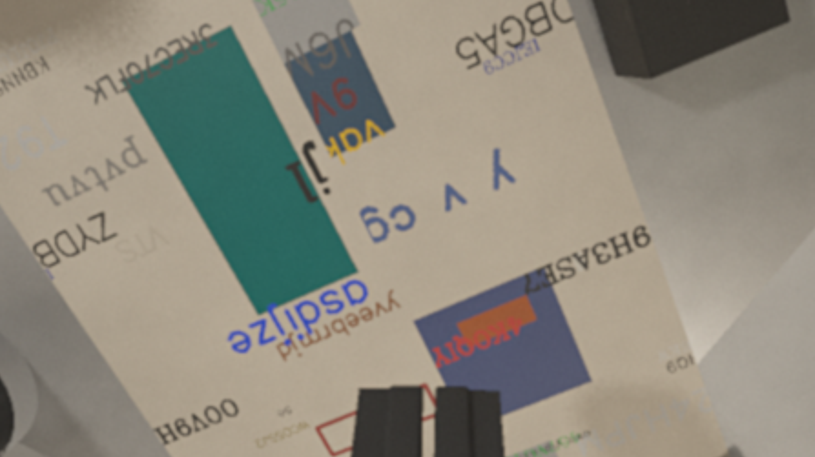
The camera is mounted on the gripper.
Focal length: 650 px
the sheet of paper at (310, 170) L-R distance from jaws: left 4 centimetres
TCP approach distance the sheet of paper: 11 centimetres
